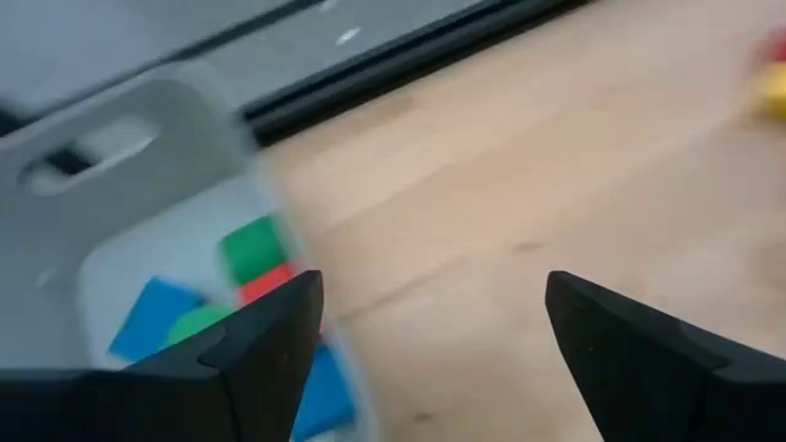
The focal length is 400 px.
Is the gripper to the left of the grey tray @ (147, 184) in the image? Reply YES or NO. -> NO
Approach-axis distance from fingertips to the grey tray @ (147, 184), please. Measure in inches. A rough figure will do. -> Around 4 inches to go.
